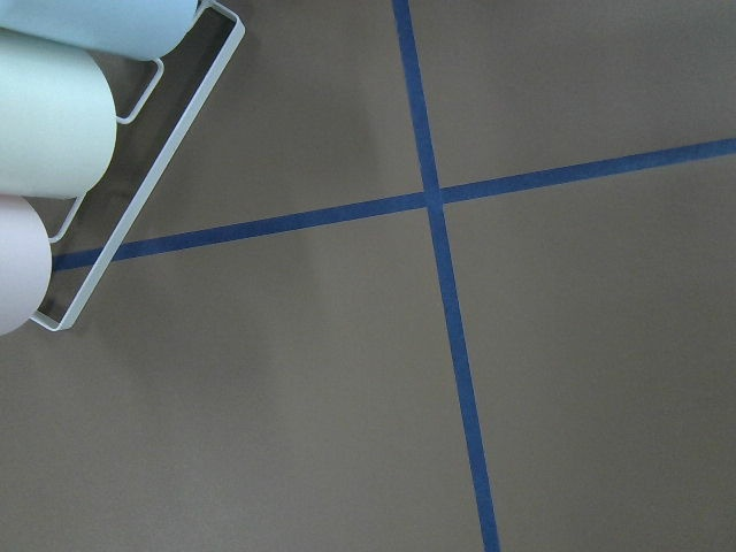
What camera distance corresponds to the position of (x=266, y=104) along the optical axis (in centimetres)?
33.3

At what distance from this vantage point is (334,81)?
0.33 m

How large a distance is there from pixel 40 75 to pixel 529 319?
281 millimetres

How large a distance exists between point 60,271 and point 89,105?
0.14 metres

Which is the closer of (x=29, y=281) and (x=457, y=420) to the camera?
(x=29, y=281)

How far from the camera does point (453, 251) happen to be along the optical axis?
331 millimetres

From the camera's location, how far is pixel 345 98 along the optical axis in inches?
13.04

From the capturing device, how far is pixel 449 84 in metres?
0.33

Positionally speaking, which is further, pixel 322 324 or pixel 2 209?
pixel 322 324

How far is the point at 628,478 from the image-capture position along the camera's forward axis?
331mm

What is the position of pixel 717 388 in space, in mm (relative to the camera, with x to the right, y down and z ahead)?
(214, 67, 328)

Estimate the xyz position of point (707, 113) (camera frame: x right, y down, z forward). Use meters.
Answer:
(0.207, -0.101, 0.325)

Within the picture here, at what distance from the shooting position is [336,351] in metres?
0.34

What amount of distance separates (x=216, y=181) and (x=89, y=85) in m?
0.11

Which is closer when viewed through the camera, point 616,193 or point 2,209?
point 2,209

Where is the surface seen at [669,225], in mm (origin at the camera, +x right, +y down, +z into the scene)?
(184, -33, 327)

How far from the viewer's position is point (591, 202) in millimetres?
328

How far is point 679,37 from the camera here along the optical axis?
12.77 inches

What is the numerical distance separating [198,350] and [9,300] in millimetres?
118

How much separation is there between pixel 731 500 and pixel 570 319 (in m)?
0.15

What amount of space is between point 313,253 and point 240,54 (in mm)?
132
